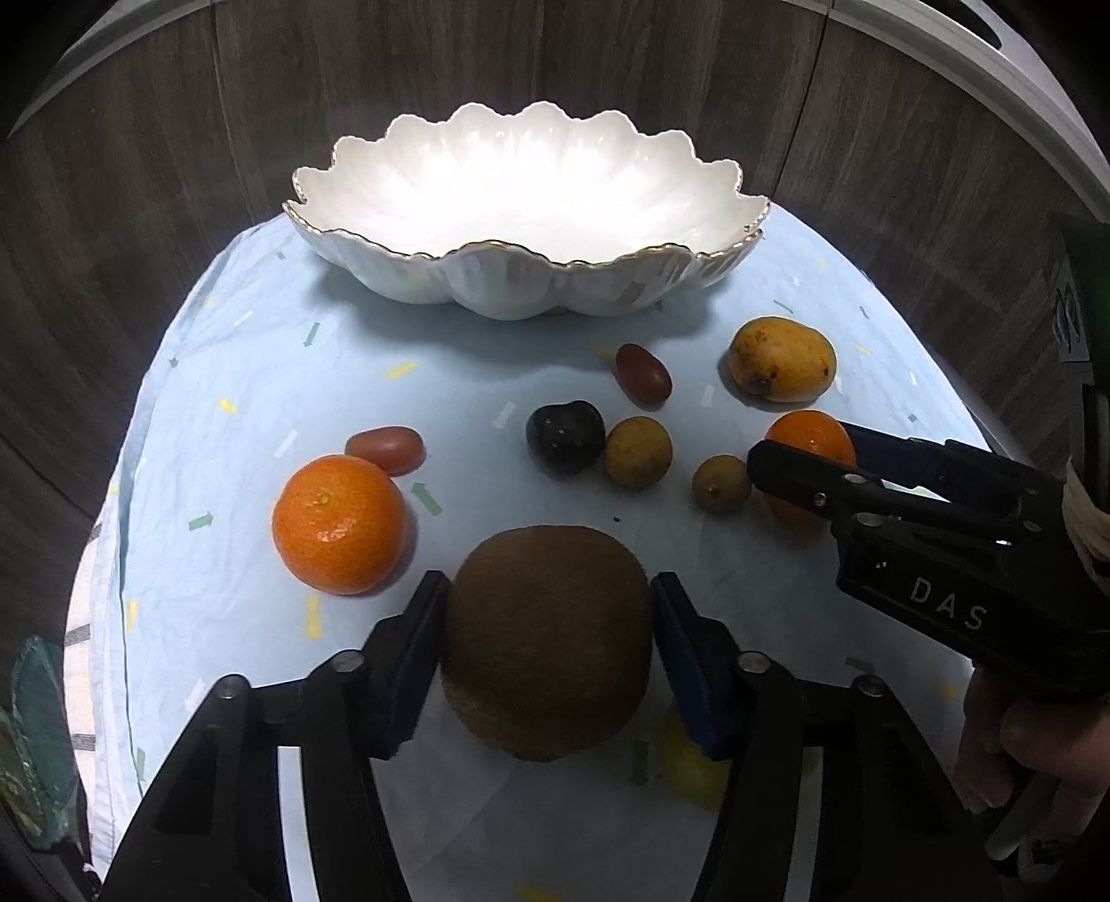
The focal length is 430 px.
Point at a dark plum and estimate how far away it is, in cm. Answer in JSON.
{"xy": [566, 436], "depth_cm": 15.0}
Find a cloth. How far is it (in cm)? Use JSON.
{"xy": [346, 361], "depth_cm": 18.4}
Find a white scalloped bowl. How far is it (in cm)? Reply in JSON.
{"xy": [526, 207], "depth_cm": 27.2}
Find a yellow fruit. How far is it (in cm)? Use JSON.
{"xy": [686, 763], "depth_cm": 8.7}
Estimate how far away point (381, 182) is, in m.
0.24
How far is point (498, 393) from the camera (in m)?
0.18
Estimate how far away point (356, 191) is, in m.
0.22
